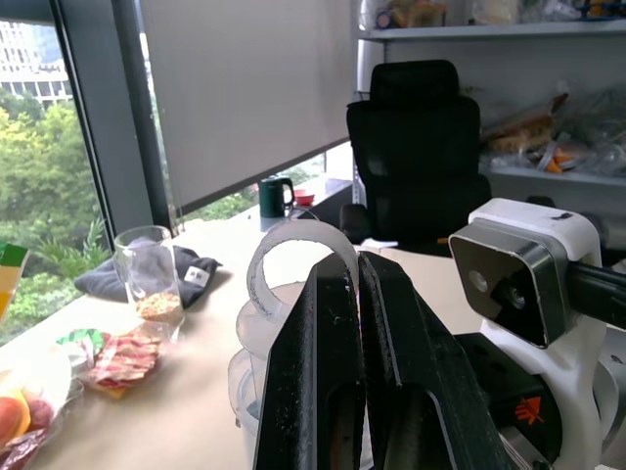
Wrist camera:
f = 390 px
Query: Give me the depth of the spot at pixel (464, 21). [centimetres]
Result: About 135.3 cm.
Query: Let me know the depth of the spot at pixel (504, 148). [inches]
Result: About 53.1 in.
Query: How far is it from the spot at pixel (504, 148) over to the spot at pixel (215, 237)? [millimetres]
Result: About 1102 mm.
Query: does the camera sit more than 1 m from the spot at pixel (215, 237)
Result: No.
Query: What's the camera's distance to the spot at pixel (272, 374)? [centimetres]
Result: About 6.3 cm.
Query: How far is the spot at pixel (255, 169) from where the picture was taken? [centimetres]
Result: About 123.5 cm.
